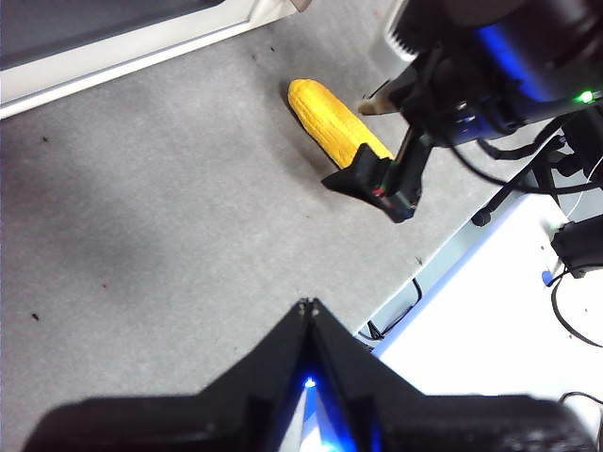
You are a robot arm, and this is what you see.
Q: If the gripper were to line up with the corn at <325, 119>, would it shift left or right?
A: right
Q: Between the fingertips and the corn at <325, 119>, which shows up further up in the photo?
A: the corn at <325, 119>
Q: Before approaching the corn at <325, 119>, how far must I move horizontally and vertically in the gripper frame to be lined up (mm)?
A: 14 right; 27 up
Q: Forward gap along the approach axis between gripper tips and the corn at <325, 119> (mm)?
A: 286
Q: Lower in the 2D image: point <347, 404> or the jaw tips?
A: point <347, 404>
